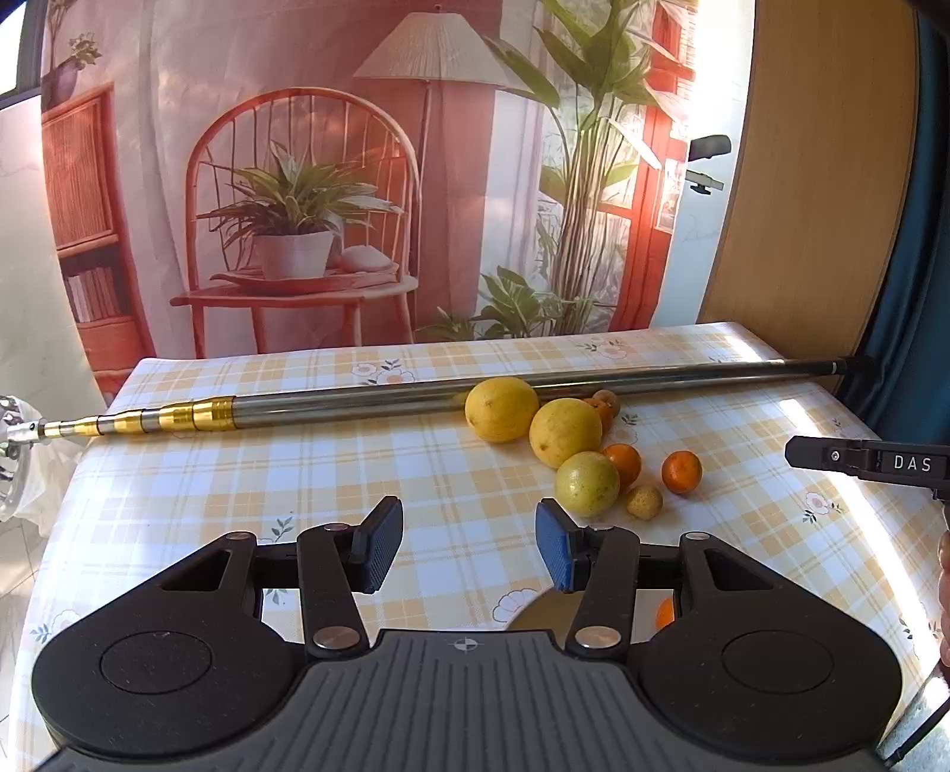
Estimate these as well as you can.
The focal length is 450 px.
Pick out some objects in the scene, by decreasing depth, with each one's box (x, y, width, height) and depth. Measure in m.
- brown wooden panel: [94, 369, 38, 37], 0.732 m
- brown wooden panel: [77, 317, 70, 55], 0.684 m
- printed fabric backdrop: [43, 0, 655, 400], 0.582 m
- small orange fruit: [583, 398, 31, 37], 0.383 m
- long metal pole: [5, 357, 868, 86], 0.350 m
- yellow round fruit: [465, 376, 74, 66], 0.350 m
- yellow round fruit: [529, 398, 74, 71], 0.329 m
- small orange fruit: [603, 444, 39, 47], 0.328 m
- small orange fruit: [661, 450, 41, 45], 0.325 m
- yellow round fruit: [626, 485, 37, 35], 0.305 m
- yellow round fruit: [555, 451, 65, 67], 0.294 m
- beige round plate: [506, 589, 166, 58], 0.233 m

